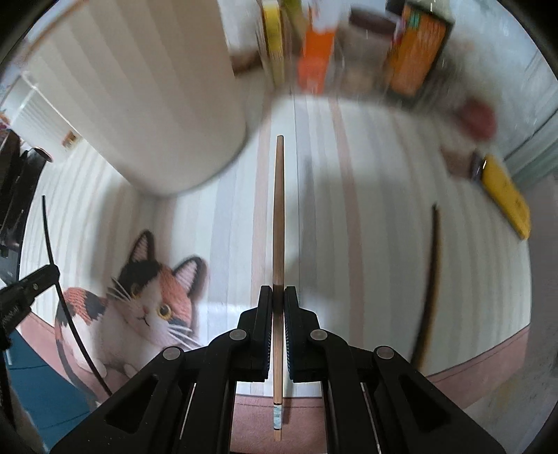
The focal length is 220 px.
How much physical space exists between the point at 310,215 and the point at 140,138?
0.159 metres

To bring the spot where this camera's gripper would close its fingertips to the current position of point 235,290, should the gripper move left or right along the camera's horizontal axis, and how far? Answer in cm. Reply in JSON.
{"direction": "left", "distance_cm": 3.8}

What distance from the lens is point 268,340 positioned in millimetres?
81

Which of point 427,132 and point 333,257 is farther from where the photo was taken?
point 427,132

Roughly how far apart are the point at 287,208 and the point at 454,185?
0.728ft

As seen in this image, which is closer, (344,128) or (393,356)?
(393,356)

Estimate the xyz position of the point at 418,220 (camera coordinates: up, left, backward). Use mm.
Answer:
(18, -148, -193)

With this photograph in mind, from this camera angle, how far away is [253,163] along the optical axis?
0.213 meters

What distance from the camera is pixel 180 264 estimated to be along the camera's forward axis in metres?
0.189

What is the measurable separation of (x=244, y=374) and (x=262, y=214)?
150 mm

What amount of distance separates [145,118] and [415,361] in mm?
307

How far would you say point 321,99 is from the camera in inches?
9.33

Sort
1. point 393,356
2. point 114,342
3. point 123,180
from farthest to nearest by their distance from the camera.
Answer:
1. point 123,180
2. point 114,342
3. point 393,356

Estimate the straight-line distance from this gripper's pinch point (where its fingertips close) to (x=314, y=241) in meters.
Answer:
0.077

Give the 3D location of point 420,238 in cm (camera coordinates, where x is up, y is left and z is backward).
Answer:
(-0.1, -14.7, -18.9)

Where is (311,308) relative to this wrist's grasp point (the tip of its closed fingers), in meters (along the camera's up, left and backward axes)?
(-0.024, -0.027, -0.048)

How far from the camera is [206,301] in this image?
18.0cm

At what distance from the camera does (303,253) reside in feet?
0.621

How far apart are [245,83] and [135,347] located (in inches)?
14.16

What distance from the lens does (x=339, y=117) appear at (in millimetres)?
228

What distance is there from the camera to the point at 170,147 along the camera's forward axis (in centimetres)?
14.2

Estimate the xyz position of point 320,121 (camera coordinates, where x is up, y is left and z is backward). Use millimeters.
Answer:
(137, -50, -226)

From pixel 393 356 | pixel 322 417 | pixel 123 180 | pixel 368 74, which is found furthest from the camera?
pixel 123 180

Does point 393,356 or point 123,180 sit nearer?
point 393,356

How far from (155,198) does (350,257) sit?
21.1cm

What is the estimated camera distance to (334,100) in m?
0.236

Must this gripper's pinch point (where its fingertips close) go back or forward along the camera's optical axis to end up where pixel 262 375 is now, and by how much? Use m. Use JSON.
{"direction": "back", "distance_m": 0.063}
